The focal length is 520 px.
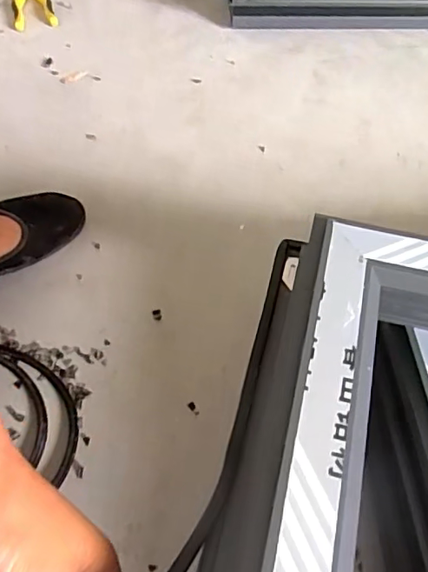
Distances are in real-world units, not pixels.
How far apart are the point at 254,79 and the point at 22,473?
0.73m

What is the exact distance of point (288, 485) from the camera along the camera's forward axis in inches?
9.60

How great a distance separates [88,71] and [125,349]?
1.670 ft

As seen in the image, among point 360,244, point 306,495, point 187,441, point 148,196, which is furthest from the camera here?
point 148,196

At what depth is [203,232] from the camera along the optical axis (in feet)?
2.17

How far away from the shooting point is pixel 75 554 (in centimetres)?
25.5

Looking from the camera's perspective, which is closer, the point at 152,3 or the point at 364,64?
the point at 364,64

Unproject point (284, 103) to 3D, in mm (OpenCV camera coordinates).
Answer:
(113, -285, 782)

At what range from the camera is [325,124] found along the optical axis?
2.443ft

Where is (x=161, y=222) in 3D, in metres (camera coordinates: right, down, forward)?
(-0.062, -0.084, 0.667)

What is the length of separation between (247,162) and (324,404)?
51.5 cm

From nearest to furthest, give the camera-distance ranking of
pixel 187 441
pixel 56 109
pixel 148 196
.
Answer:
pixel 187 441 → pixel 148 196 → pixel 56 109

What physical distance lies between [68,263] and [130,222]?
0.09 metres

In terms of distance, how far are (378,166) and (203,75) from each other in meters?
0.33

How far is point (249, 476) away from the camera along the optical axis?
28.0 centimetres

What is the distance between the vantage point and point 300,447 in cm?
25.3

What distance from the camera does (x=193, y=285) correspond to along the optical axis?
1.992ft

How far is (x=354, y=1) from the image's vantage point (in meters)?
0.83

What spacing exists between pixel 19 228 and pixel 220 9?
2.003ft

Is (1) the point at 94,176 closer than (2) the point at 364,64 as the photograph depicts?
Yes

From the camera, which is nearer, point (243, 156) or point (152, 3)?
point (243, 156)

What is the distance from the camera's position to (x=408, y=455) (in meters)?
0.39

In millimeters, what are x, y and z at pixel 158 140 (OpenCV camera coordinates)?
(-76, -214, 750)
